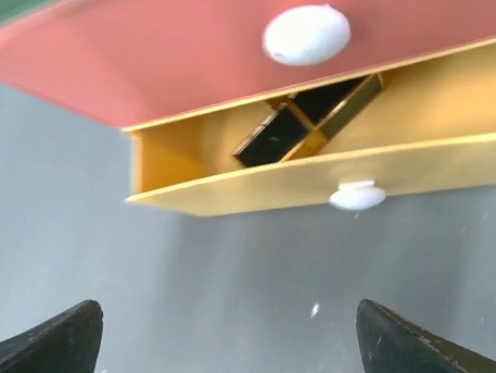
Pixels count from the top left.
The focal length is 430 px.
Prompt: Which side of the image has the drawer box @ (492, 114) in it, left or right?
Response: right

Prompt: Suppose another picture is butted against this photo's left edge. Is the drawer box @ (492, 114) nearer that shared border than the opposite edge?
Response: no

